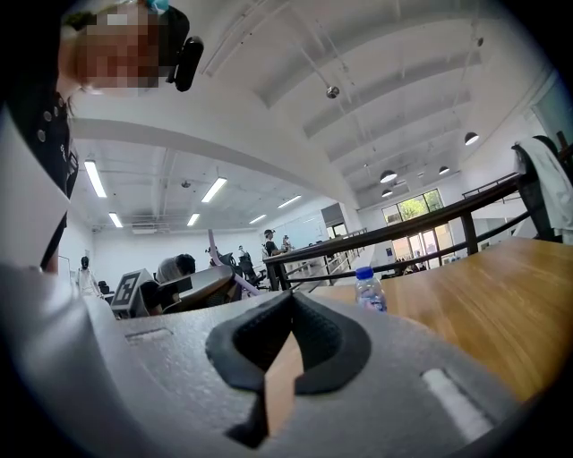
The surface at <324, 159> lies at roughly 3.9 metres from the camera.
Between the surface at <257, 138> and the surface at <178, 199>, the one that lies farther from the camera is the surface at <178, 199>.
Measured from the camera, the surface at <337, 115> is 2.7 metres away.
The surface at <184, 271> appears at a camera distance of 1.1 metres.
Between the surface at <209, 199> and the surface at <281, 183>, the more distant from the lens is the surface at <281, 183>.
